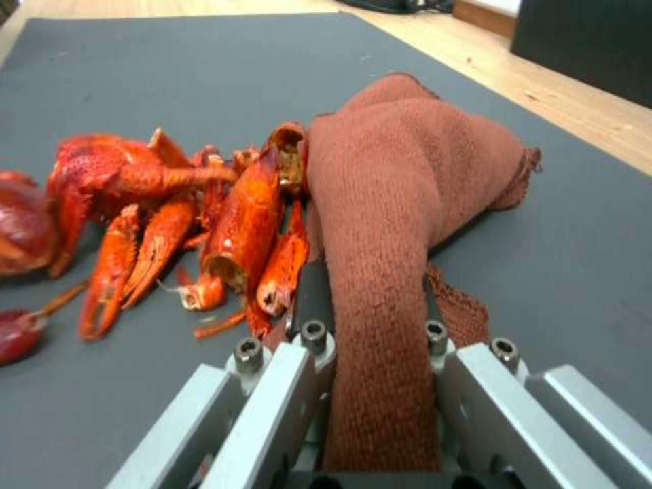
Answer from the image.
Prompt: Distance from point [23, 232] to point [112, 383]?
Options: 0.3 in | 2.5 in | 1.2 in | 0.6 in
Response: 2.5 in

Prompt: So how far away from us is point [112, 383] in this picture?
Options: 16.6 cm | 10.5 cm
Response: 10.5 cm

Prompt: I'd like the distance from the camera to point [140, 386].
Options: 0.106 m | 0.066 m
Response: 0.106 m

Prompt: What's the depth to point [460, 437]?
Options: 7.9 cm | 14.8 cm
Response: 7.9 cm

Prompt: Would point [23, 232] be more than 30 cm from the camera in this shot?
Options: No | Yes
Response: No

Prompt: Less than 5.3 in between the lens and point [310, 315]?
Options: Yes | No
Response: Yes

